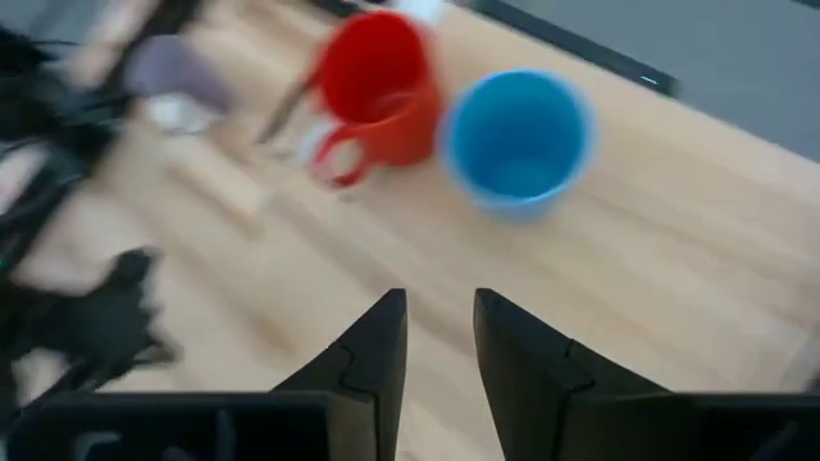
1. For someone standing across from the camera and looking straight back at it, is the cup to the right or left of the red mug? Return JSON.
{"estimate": "left"}
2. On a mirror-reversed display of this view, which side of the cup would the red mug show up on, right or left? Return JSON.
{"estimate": "right"}
